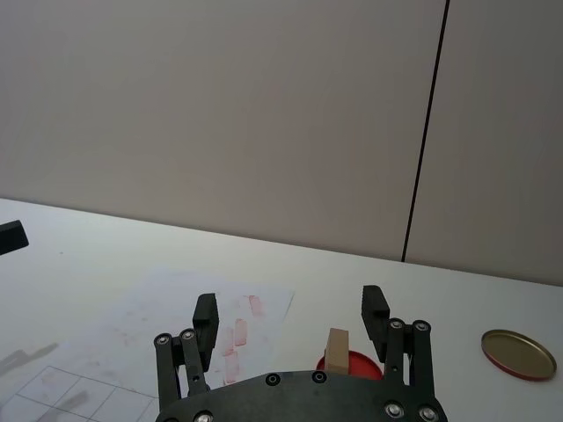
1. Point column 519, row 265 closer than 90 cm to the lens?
Yes.
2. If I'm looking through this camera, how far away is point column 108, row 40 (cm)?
53.8
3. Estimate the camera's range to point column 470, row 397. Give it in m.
0.317
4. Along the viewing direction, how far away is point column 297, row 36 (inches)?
18.0
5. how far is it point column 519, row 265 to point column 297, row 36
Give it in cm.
44.3
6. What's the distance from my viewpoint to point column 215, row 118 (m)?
0.536
